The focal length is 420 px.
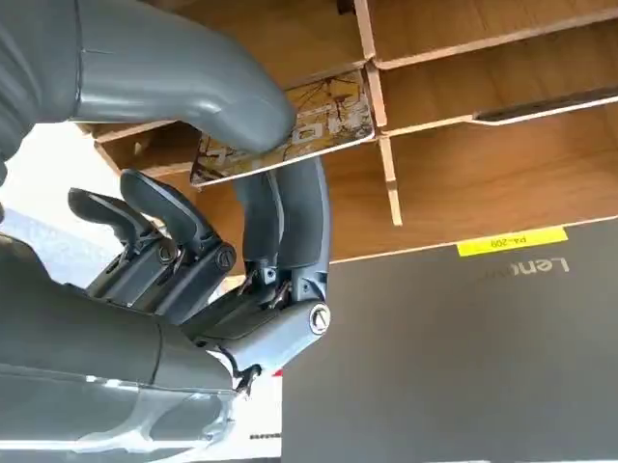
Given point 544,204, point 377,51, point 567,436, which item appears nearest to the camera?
point 377,51

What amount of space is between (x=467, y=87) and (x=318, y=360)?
21.5cm

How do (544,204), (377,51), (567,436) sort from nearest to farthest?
(377,51) < (544,204) < (567,436)

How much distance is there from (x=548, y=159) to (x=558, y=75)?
0.052 m

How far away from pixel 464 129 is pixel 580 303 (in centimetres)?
15.3

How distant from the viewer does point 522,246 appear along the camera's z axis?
0.302 m

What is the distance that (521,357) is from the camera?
26.4 centimetres

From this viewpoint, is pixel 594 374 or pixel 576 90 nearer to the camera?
pixel 576 90

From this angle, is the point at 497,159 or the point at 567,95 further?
the point at 497,159

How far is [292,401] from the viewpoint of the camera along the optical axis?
0.955ft

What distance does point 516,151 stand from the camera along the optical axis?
0.622 feet

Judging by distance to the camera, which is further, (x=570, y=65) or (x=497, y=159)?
(x=497, y=159)

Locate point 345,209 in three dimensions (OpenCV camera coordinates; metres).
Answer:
(0.017, -0.010, 0.203)

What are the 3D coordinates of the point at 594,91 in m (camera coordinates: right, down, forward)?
(0.090, -0.044, 0.135)

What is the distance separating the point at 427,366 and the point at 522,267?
0.096m

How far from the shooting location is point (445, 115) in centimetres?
14.8

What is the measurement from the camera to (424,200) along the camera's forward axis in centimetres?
19.3

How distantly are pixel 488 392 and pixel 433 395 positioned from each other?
0.107 feet

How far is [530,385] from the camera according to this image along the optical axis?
0.835ft

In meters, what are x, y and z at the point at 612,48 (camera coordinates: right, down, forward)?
(0.099, -0.060, 0.140)

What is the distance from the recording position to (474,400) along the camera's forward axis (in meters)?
0.259

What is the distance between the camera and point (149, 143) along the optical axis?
6.78 inches

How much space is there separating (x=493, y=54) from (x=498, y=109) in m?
0.025
